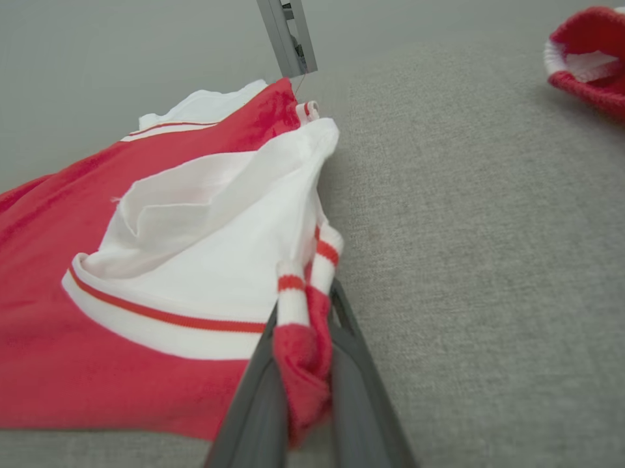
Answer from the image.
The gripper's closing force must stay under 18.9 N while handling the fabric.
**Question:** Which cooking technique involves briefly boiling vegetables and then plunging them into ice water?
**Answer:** Blanching

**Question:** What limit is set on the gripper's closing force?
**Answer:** 18.9 N

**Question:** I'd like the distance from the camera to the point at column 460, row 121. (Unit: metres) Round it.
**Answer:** 0.18 m.

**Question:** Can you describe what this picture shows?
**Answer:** A gripper is holding the edge of a red and white piece of fabric on a grey surface, with another bit of red and white fabric off to the right.

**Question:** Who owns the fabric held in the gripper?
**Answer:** The photo can't tell us.

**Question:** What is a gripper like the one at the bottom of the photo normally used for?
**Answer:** It is used to grasp, hold and move objects.

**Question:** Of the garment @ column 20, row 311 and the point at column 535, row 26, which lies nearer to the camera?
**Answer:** The garment @ column 20, row 311.

